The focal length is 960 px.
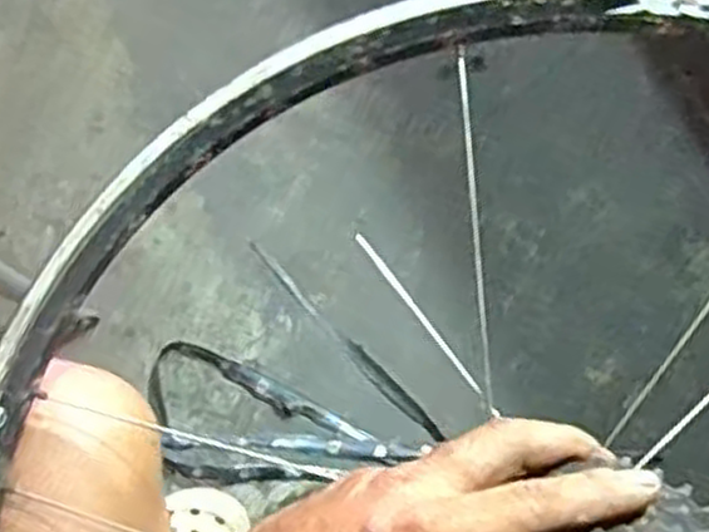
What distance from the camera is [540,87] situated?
1.208 metres

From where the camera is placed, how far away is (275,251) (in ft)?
3.581

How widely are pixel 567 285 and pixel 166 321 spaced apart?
1.477 feet

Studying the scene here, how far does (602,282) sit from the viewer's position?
1108 mm

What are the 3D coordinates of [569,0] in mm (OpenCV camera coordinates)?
(97, -121, 470)

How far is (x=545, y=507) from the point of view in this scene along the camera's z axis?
354mm

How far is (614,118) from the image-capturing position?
3.964ft

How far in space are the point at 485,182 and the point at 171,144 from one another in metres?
0.726

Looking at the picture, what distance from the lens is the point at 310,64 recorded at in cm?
47.2

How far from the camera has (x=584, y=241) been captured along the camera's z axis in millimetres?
1130

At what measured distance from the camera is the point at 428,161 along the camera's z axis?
113.4 centimetres

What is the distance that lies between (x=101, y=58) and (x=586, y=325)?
66.9 centimetres

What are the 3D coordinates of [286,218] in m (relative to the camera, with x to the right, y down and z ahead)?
(-0.081, -0.052, 1.109)

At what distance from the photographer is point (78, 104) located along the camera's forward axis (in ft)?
3.869

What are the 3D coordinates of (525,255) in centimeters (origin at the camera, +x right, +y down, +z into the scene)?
(18.8, -0.9, 111.5)
